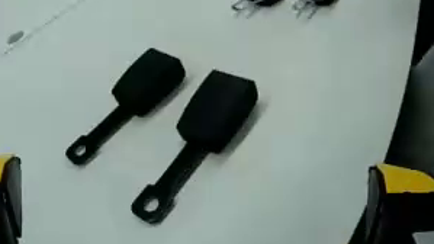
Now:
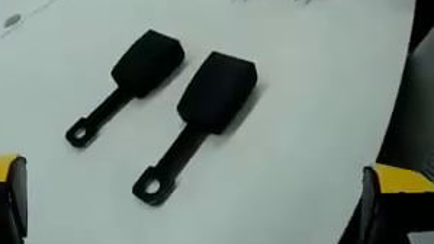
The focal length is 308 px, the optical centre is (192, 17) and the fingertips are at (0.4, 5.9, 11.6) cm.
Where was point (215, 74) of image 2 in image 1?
[215, 93]
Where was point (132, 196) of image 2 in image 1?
[131, 214]
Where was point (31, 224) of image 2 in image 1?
[24, 226]
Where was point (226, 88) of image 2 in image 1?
[226, 106]
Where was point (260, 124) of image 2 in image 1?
[260, 142]
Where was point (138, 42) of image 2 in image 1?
[139, 61]
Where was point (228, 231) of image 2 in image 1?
out of view
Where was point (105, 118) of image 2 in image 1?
[105, 136]
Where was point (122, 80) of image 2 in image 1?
[123, 98]
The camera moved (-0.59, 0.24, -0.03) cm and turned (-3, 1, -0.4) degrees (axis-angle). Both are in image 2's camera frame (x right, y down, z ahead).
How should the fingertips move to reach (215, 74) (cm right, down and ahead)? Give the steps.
Same point in image 1: (215, 93)
Lens distortion: small
Corrected for the turn = (215, 93) rotated by (3, -1, 0.4) degrees = (209, 76)
Disparity in x = 209 - 215 = -6 px, too small to triangulate
Depth ≈ 28.1 cm
Right of the camera = (x - centre x) * depth / focal length = (215 - 192) * 28.1 / 308 = 2.1 cm
Down from the camera = (y - centre y) * depth / focal length = (74 - 17) * 28.1 / 308 = 5.2 cm
Offset = (right, down, depth) - fingertips = (2.1, 5.2, 28.1) - (0.4, 5.9, 11.6) = (1.7, -0.7, 16.5) cm
Would closing now pinch that exact spot? no
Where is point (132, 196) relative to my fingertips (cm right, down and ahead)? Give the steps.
Same point in image 1: (131, 214)
Lens distortion: too large to triangulate
Depth ≈ 22.0 cm
Right of the camera ≈ -5.0 cm
Down from the camera ≈ 14.7 cm
Offset = (right, down, depth) - fingertips = (-5.0, 14.7, 22.0) - (0.4, 5.9, 11.6) = (-5.4, 8.8, 10.4) cm
Would closing now pinch that exact spot? no
